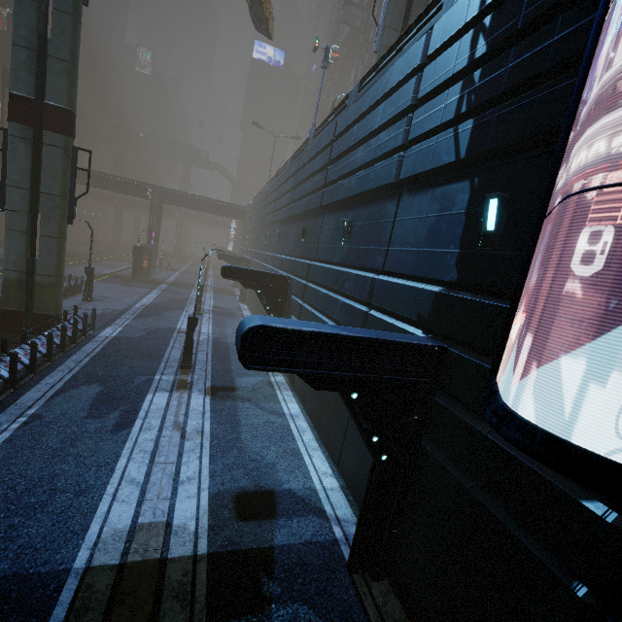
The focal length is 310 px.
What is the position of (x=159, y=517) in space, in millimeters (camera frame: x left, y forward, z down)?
(3227, 6641, 4410)

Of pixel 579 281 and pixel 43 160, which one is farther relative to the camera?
pixel 43 160

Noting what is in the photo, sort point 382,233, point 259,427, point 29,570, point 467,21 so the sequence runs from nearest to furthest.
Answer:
point 29,570 → point 467,21 → point 382,233 → point 259,427

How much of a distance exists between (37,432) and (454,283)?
1121 cm

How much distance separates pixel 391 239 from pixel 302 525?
7.28 metres

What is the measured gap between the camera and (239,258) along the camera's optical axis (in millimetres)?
33125

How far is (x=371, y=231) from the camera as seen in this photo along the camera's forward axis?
9.27m

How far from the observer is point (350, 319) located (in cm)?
934

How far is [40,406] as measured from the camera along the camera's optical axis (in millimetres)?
9578

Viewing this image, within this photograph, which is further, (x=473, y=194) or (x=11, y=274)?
(x=11, y=274)

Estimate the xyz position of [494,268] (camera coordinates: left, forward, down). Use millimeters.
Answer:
(-3005, 5102, -693)

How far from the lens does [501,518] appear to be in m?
4.23

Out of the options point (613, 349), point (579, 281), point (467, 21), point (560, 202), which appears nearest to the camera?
point (560, 202)

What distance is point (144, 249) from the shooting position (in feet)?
130

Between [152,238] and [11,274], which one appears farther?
[152,238]

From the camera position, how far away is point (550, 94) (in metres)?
4.37

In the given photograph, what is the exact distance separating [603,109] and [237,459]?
33.4 feet

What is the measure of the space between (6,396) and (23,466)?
388cm

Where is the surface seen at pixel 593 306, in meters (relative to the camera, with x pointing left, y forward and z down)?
(-3.55, 3.91, -0.05)

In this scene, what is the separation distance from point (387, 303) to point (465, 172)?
3.15 metres

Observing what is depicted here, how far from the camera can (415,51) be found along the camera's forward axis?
7.90 meters

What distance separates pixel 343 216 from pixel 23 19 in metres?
14.9

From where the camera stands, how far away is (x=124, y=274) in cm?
3794
